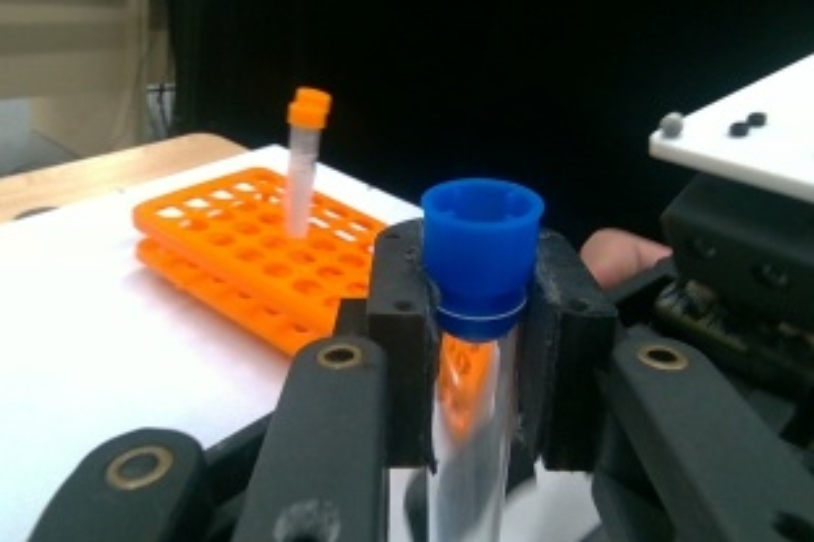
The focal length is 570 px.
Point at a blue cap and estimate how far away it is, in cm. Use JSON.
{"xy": [482, 252], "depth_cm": 8.7}
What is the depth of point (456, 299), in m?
0.091
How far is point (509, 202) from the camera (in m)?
0.097
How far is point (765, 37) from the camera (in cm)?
77.0
